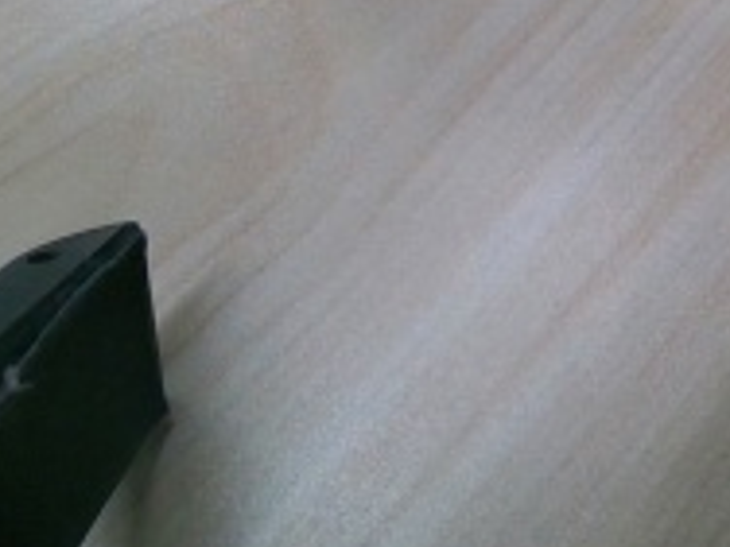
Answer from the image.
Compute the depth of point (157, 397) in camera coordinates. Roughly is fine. Roughly 4 in
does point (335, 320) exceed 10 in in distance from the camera No
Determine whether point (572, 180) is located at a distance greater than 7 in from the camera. No
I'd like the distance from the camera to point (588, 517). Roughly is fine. Roughly 4 in
